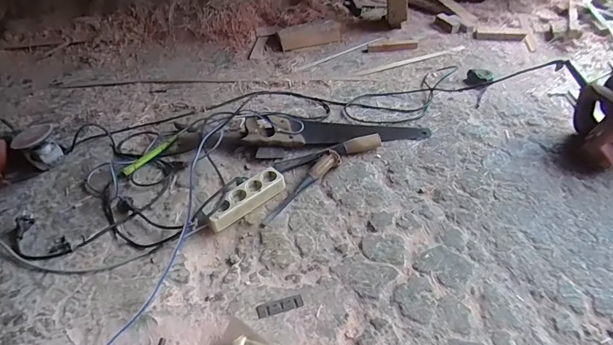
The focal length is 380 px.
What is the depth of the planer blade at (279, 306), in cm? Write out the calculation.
Opposite edges: (256, 312), (302, 299)
Real span ~ 8.8 cm
Span in pixels = sqrt((302 - 256)**2 + (312 - 299)**2) = 48 px
Distance = focal length * real span / span in pixels = 380 * 8.8 / 48 = 69.7 cm
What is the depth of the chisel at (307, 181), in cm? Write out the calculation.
Opposite edges: (337, 151), (264, 226)
Real span ~ 24.8 cm
Span in pixels = sqrt((337 - 264)**2 + (226 - 151)**2) = 105 px
Distance = focal length * real span / span in pixels = 380 * 24.8 / 105 = 89.8 cm
